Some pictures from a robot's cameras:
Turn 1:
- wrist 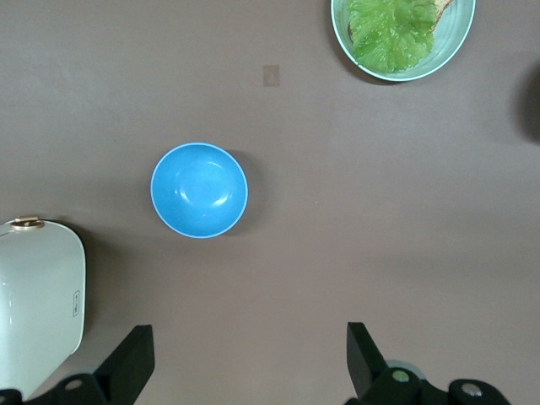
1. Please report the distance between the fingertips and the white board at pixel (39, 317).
39.7 cm
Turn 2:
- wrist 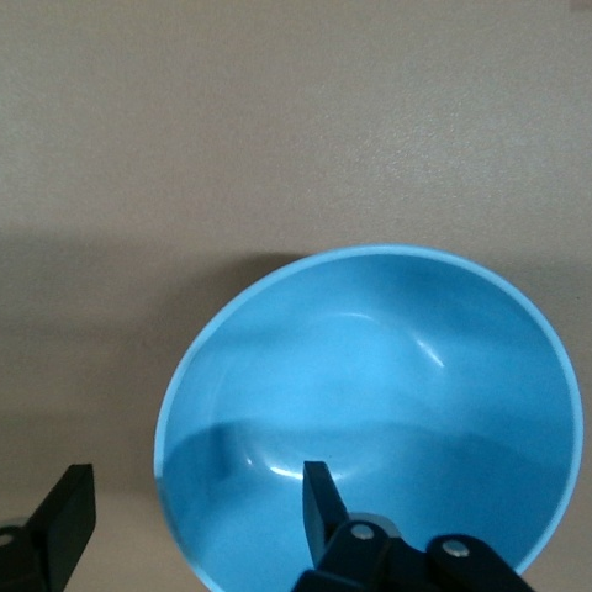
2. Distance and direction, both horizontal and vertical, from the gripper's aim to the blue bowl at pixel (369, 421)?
right 6.8 cm, up 1.0 cm
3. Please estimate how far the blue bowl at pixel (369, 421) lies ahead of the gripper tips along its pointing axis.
3.5 cm
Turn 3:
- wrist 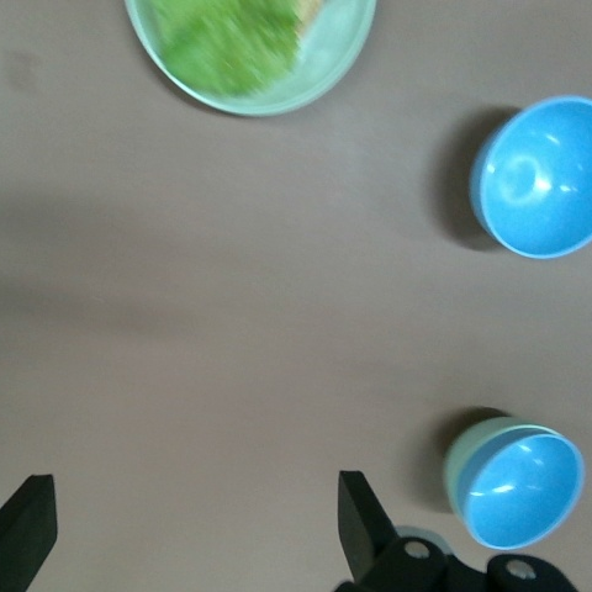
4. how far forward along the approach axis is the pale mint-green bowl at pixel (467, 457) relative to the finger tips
30.6 cm
